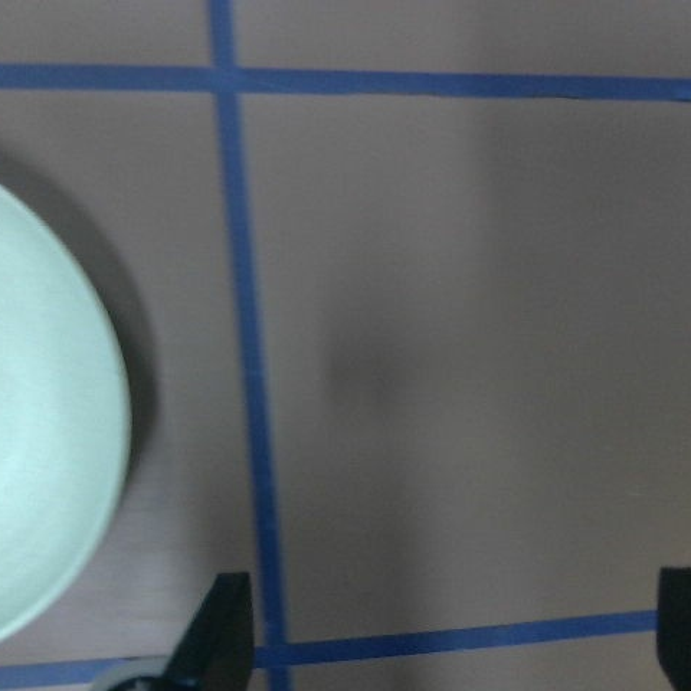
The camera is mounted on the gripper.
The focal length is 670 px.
What distance lies between the plate at (30,392) and the tips of the gripper? I need it in millimeters. -> 198 mm
